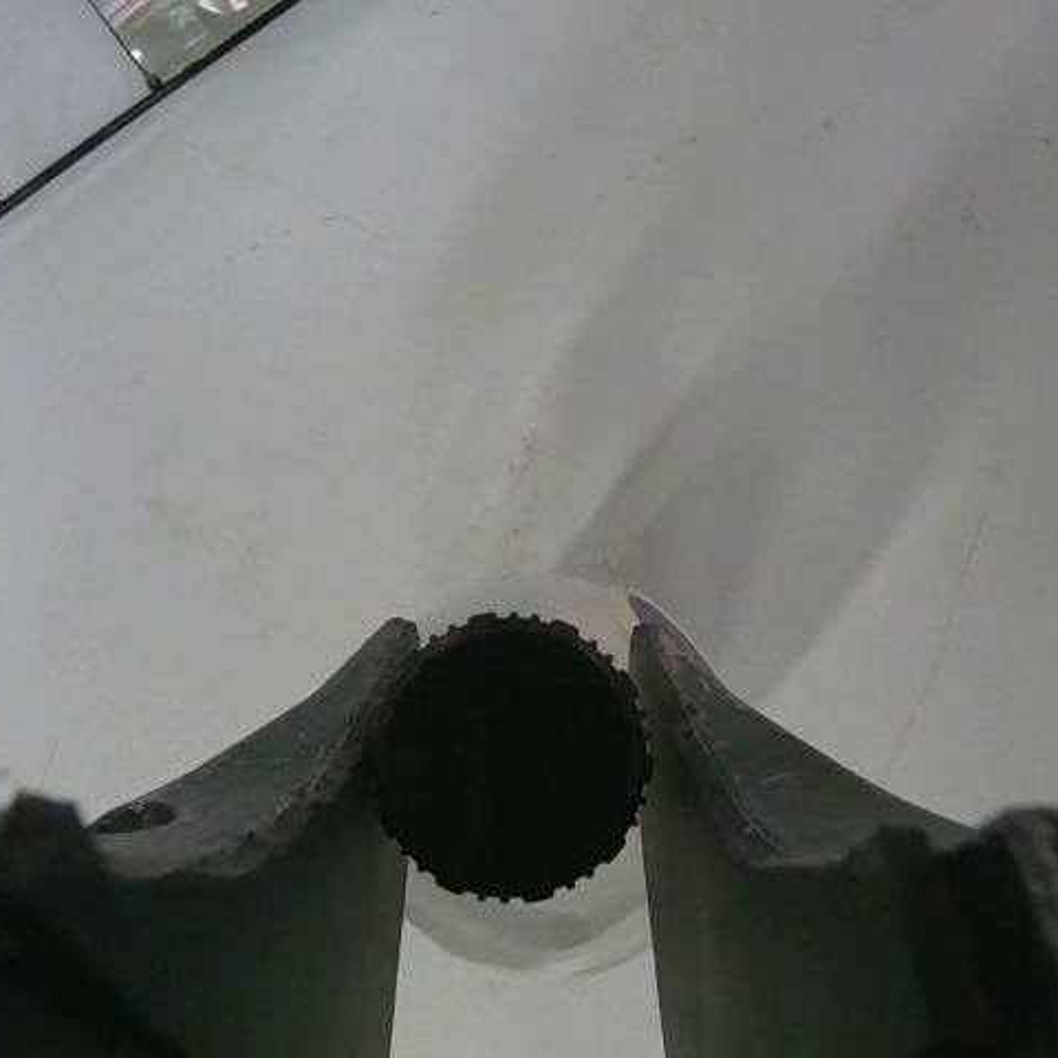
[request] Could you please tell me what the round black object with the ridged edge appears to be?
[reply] It appears to be a ribbed black cap or lid on a clear container.
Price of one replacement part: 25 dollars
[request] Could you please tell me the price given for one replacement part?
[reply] 25 dollars
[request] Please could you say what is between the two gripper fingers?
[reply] A round black object with a ridged edge is between the two gripper fingers.
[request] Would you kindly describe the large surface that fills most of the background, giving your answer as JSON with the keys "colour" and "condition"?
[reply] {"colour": "pale grey or white", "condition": "smooth with small marks and scratches"}
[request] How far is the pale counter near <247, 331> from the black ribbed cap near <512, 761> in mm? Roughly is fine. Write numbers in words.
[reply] Three hundred thirty-six millimetres
